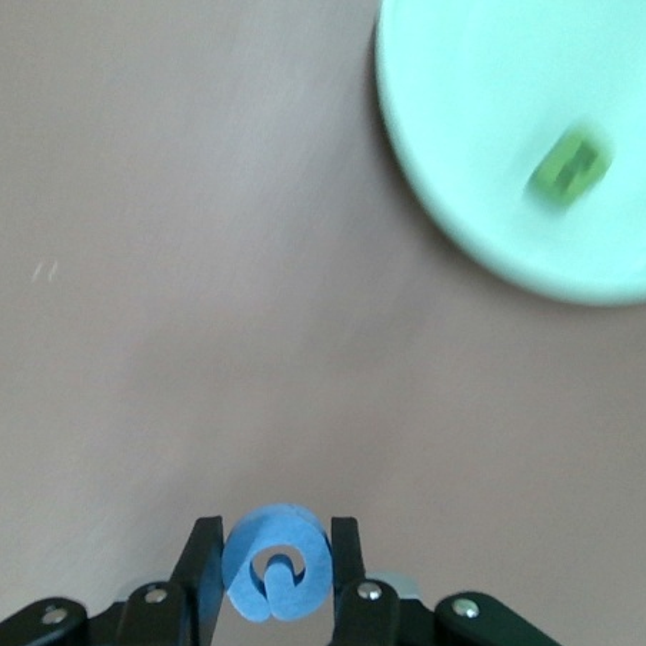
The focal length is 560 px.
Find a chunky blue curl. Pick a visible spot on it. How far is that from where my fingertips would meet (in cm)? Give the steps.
Where the fingertips would meet: pixel (275, 546), depth ≈ 16.4 cm
Chunky blue curl: pixel (276, 562), depth ≈ 15.0 cm
Forward = object depth − fingertip depth = 15.0 − 16.4 = -1.4 cm
Right of the fingertips ≈ 0.1 cm
Down from the fingertips ≈ -0.1 cm
Distance = √(forward² + right² + down²) = √((-1.4)² + 0.1² + (-0.1)²) = 1.4 cm
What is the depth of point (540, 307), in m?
0.26
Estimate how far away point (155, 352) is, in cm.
24.7
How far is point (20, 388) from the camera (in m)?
0.25
